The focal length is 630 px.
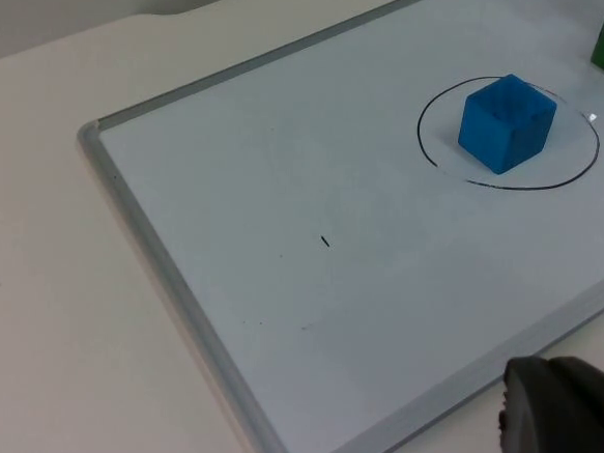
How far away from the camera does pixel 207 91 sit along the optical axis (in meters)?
0.617

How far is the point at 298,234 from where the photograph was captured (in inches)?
19.44

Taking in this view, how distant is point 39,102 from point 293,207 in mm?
292

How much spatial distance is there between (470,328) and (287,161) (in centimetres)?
21.2

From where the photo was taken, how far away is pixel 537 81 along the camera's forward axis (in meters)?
0.598

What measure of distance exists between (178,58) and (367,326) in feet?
1.217

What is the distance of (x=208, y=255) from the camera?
0.485 meters

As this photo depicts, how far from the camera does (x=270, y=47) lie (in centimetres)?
66.3

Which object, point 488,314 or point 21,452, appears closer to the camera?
point 21,452

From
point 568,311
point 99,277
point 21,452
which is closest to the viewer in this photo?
point 21,452

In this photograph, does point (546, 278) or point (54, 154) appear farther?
point (54, 154)

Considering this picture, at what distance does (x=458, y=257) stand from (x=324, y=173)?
134mm

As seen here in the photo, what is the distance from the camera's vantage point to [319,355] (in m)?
0.425

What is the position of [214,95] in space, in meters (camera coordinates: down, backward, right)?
(-0.126, -0.613, -0.084)

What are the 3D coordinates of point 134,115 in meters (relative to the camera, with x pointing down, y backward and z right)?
(-0.104, -0.599, -0.158)

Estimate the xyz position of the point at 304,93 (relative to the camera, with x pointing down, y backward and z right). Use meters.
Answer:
(-0.127, -0.607, 0.002)

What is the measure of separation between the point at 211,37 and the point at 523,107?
0.344 meters

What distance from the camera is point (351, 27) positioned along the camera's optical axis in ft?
2.213

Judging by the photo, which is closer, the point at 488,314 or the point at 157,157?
the point at 488,314

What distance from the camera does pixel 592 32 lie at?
64.4 cm

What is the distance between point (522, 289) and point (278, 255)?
0.582ft

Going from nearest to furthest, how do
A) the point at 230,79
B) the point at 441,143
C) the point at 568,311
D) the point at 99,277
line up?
the point at 568,311 → the point at 99,277 → the point at 441,143 → the point at 230,79

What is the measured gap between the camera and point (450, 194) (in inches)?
20.16
